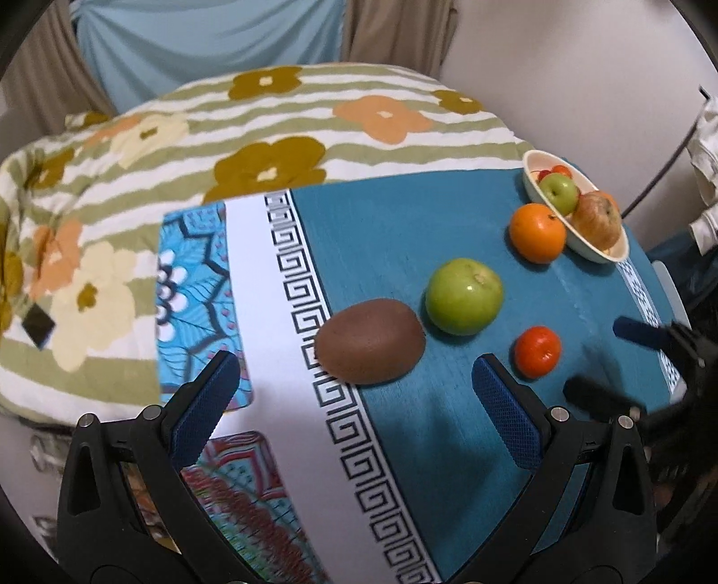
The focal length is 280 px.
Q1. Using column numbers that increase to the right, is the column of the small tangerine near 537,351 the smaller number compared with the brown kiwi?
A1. No

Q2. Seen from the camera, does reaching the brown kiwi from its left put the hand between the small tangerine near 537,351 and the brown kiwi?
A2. No

